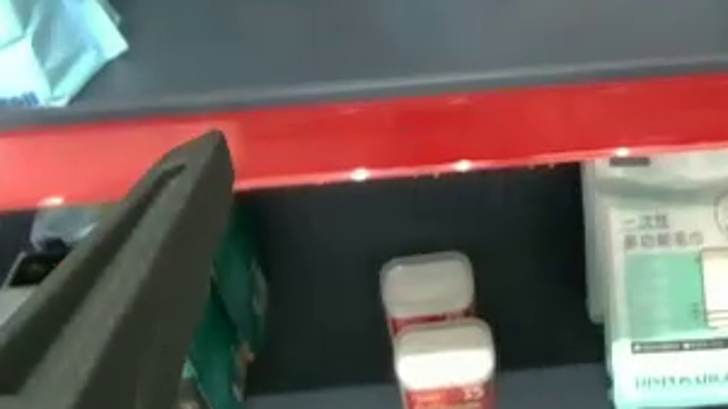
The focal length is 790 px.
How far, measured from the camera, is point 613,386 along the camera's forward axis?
0.71 meters

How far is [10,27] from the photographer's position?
399 mm

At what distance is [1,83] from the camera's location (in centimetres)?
41.9

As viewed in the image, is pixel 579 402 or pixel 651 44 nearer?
pixel 651 44

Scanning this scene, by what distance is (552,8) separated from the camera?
0.44 meters

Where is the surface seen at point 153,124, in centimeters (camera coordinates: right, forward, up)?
(-10.3, 41.5, 4.0)

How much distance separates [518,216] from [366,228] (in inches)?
6.72

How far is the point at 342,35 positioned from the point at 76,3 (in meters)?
0.14

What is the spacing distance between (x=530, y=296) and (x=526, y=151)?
45.9 cm

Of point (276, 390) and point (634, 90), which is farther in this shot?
point (276, 390)

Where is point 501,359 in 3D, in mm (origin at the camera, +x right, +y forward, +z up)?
(138, 781, -154)

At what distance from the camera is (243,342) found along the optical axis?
80.4 cm

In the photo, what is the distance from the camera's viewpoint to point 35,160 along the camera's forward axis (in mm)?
431

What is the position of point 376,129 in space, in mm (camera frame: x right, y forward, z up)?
(7, 402, 37)

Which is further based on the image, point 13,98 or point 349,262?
point 349,262

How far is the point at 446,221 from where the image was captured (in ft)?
2.91

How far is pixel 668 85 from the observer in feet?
1.24

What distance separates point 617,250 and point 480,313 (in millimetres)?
171

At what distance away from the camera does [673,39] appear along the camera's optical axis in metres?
0.40

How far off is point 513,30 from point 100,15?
221mm

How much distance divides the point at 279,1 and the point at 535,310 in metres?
0.47
